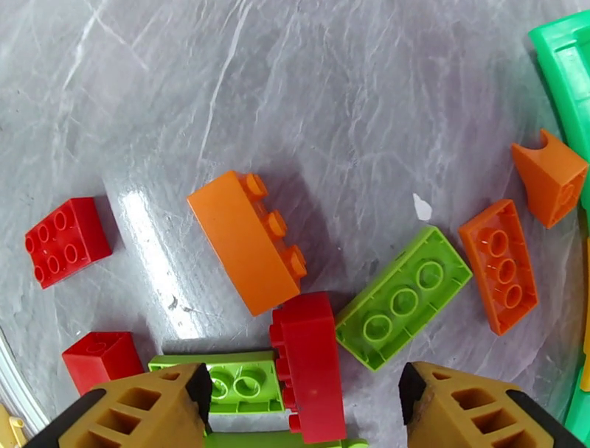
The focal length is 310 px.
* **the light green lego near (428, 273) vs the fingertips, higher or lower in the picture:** Higher
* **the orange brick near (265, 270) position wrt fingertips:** Left: 1.5 cm, up: 2.5 cm, forward: 2.6 cm
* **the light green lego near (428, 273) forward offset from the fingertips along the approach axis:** 4.8 cm
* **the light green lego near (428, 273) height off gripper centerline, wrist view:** Up: 0.6 cm
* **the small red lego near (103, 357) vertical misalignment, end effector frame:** Down: 1.9 cm
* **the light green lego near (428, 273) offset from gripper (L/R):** Right: 5.4 cm
